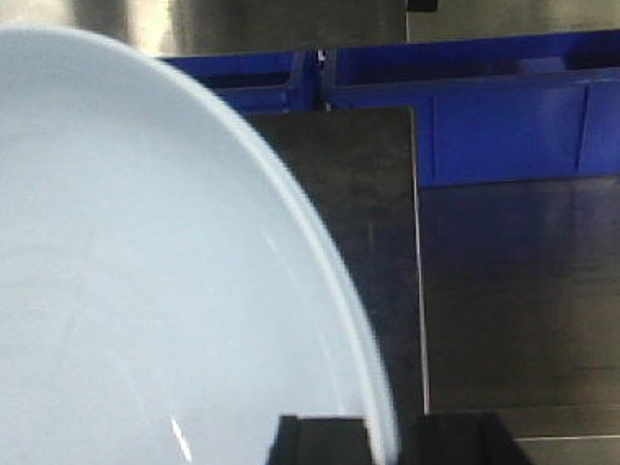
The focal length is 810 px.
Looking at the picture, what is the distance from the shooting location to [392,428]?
0.111m

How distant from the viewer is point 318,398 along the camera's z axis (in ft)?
0.458

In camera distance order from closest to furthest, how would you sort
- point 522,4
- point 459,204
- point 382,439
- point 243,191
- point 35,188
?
point 382,439 → point 243,191 → point 35,188 → point 522,4 → point 459,204

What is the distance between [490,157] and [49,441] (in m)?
0.956

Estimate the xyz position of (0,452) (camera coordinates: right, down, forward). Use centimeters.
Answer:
(-7.2, 5.2, 19.9)

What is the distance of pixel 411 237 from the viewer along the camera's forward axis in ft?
1.454

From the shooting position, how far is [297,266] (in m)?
0.143

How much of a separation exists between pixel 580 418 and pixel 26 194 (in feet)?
2.393

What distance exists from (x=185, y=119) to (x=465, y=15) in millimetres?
372

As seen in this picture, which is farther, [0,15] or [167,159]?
[0,15]

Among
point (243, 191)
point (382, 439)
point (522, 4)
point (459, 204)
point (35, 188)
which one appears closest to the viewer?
point (382, 439)

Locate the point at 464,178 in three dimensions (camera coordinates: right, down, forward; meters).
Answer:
(0.214, -0.074, 1.119)

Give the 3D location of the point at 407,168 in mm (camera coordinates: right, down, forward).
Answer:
(59, -38, 488)

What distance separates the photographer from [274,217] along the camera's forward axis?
14.4 cm

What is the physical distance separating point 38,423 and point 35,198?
53mm

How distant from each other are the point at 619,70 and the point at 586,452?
0.476m

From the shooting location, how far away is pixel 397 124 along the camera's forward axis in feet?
1.722

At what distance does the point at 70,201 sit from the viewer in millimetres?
191

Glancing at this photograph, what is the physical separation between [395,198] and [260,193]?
13.02 inches

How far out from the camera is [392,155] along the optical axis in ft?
1.644

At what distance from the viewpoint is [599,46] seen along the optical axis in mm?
1203

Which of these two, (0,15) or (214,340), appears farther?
(0,15)

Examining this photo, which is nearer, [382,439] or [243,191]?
[382,439]
